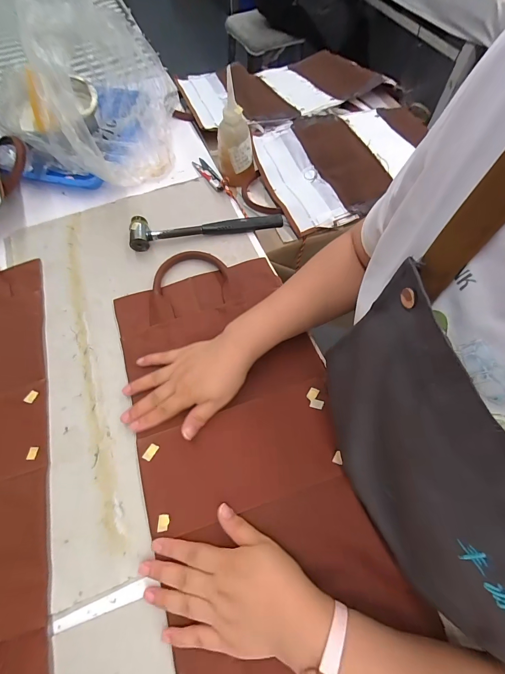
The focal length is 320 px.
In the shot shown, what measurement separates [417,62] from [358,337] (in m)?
1.476

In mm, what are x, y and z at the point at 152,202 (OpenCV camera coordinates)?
(-172, -231, 542)

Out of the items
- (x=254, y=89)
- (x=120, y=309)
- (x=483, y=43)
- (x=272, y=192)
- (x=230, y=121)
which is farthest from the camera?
(x=483, y=43)

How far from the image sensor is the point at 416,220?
228 mm

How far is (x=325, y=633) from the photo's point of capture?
24.4cm

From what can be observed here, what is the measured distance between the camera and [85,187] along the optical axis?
564 mm

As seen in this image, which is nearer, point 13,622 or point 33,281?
point 13,622

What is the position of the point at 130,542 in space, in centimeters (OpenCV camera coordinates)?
(-12.8, 21.5, 33.0)

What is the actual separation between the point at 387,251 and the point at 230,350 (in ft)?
0.663

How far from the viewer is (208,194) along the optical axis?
0.559m

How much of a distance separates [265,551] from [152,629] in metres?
0.132

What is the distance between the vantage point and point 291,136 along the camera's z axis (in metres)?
0.586

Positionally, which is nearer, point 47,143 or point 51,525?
point 51,525

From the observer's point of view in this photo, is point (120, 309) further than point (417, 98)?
No

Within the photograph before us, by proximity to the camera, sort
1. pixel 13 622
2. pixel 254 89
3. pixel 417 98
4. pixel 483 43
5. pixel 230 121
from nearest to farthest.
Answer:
pixel 13 622, pixel 230 121, pixel 254 89, pixel 483 43, pixel 417 98

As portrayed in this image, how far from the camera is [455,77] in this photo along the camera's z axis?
44.65 inches

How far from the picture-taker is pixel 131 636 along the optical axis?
0.300m

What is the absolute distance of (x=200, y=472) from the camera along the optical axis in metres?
0.356

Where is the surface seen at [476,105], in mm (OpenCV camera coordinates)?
(134, -138, 188)

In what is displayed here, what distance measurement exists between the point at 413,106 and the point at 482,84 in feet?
4.607

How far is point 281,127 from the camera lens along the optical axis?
601mm

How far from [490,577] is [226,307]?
360 mm

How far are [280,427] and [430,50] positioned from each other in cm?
152.8
